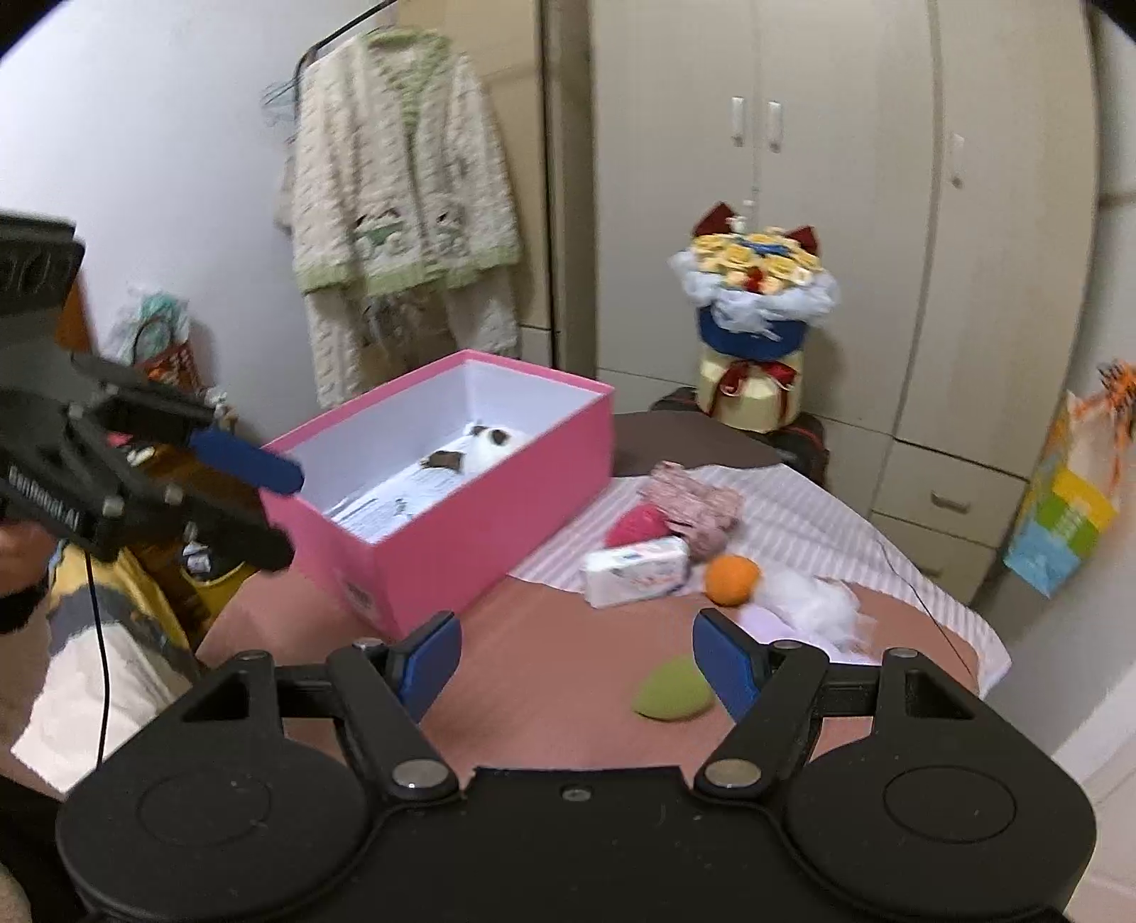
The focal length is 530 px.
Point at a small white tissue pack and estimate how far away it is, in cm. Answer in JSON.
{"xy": [636, 572], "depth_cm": 40.3}
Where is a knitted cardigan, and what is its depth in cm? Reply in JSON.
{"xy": [398, 192], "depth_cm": 96.5}
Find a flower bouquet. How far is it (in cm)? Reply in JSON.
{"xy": [753, 313], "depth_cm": 73.2}
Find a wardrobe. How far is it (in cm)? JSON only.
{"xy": [838, 178], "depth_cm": 75.4}
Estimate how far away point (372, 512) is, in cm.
51.1
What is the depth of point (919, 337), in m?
0.83
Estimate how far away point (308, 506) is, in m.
0.34
